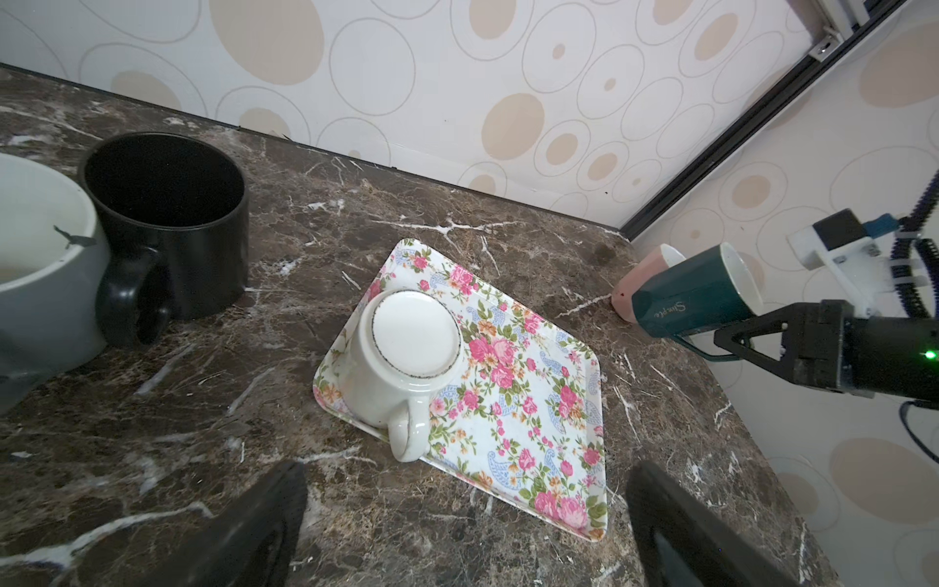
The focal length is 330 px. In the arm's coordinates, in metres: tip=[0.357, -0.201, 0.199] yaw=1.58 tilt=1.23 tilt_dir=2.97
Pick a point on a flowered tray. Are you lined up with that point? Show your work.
Flowered tray: at (516, 418)
Going straight down, the gripper lands at: (334, 552)
Error right in the image ~ 0.155 m
Error up in the image ~ 0.109 m
Image right, in the arm's axes = (cos(yaw), sin(yaw)) = (cos(1.58), sin(1.58)) = (-0.009, 1.000)
Image up, in the arm's axes = (-sin(yaw), cos(yaw)) = (-1.000, -0.009)
Move = error right * image right + error up * image up = 0.155 * (-0.009, 1.000) + 0.109 * (-1.000, -0.009) = (-0.110, 0.154) m
New position = tip + move = (0.357, -0.201) + (-0.110, 0.154) = (0.247, -0.047) m
Distance to move = sqrt((-0.110)**2 + 0.154**2) = 0.189 m
Lined up (within 0.02 m)? 0.189 >= 0.02, so no
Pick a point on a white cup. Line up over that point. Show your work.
White cup: at (402, 359)
Going straight down, the gripper lands at: (334, 552)
Error right in the image ~ 0.006 m
Error up in the image ~ 0.093 m
Image right, in the arm's axes = (cos(yaw), sin(yaw)) = (cos(1.58), sin(1.58)) = (-0.009, 1.000)
Image up, in the arm's axes = (-sin(yaw), cos(yaw)) = (-1.000, -0.009)
Move = error right * image right + error up * image up = 0.006 * (-0.009, 1.000) + 0.093 * (-1.000, -0.009) = (-0.093, 0.005) m
New position = tip + move = (0.357, -0.201) + (-0.093, 0.005) = (0.264, -0.196) m
Distance to move = sqrt((-0.093)**2 + 0.005**2) = 0.093 m
Lined up before moving (within 0.02 m)? 0.093 >= 0.02, so no
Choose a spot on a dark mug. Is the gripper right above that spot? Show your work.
Dark mug: at (164, 186)
Going straight down, the gripper lands at: (334, 552)
Error right in the image ~ -0.179 m
Error up in the image ~ 0.189 m
Image right, in the arm's axes = (cos(yaw), sin(yaw)) = (cos(1.58), sin(1.58)) = (-0.009, 1.000)
Image up, in the arm's axes = (-sin(yaw), cos(yaw)) = (-1.000, -0.009)
Move = error right * image right + error up * image up = -0.179 * (-0.009, 1.000) + 0.189 * (-1.000, -0.009) = (-0.187, -0.181) m
New position = tip + move = (0.357, -0.201) + (-0.187, -0.181) = (0.170, -0.382) m
Distance to move = sqrt((-0.187)**2 + (-0.181)**2) = 0.260 m
Lined up (within 0.02 m)? 0.260 >= 0.02, so no
